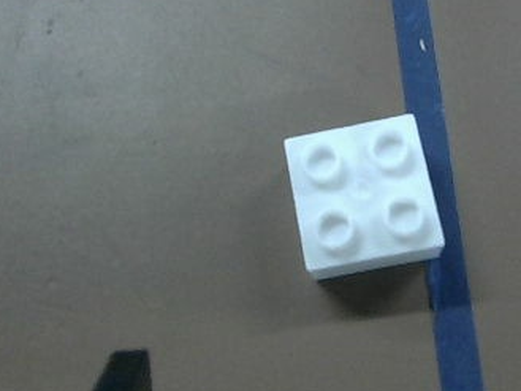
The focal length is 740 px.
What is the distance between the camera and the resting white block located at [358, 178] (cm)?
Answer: ~17.0 cm
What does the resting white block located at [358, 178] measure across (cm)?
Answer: ~3.1 cm
